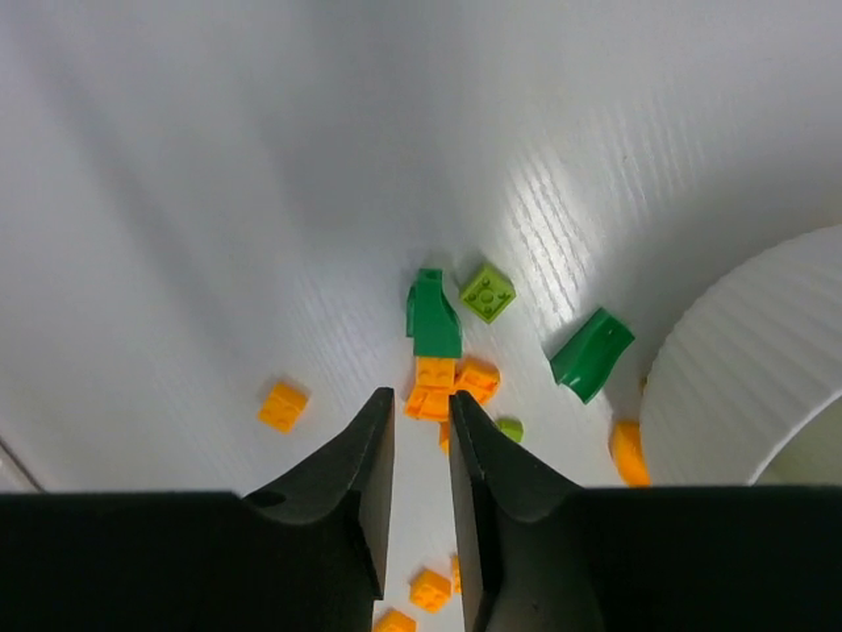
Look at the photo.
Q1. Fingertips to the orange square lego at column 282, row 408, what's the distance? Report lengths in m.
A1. The orange square lego at column 282, row 408 is located 0.101 meters from the end effector's fingertips.

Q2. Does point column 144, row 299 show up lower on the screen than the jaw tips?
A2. No.

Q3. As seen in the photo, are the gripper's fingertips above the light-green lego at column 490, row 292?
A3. No.

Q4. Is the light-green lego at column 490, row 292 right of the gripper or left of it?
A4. Relative to my fingers, the light-green lego at column 490, row 292 is on my right.

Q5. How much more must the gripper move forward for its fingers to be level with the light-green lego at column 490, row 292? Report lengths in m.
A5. The axial distance from the jaws to the light-green lego at column 490, row 292 is 0.057 meters.

